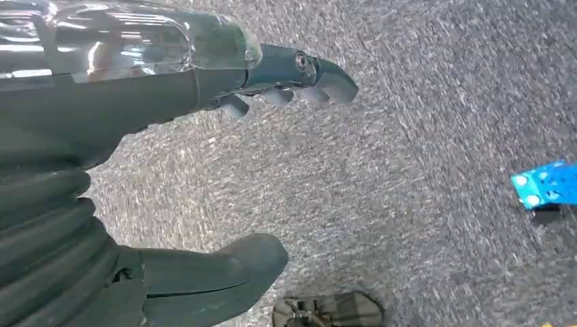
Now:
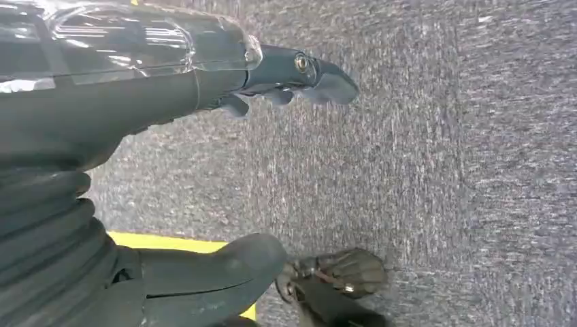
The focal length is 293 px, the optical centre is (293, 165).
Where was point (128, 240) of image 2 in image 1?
hidden
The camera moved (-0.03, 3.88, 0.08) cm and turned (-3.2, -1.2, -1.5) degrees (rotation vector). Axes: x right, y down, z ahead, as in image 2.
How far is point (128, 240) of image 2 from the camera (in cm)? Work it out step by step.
Same point in image 1: hidden, so can't triangulate
Depth by eye ~ 77.8 cm
